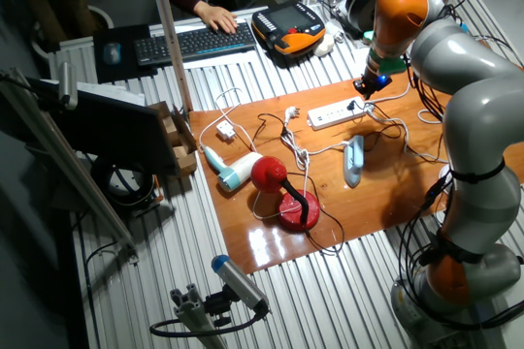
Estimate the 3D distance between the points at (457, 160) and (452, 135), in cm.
5.7
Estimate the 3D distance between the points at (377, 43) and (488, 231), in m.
0.56
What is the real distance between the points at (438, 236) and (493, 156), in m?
0.24
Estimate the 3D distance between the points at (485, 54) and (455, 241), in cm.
39.0
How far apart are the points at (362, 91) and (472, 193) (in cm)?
58.9
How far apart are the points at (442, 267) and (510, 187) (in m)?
0.22
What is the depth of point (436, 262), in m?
0.97
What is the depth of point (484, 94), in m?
0.79
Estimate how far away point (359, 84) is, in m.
1.33
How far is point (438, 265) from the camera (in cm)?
96.2
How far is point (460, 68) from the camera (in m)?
0.90
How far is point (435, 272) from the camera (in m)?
0.97
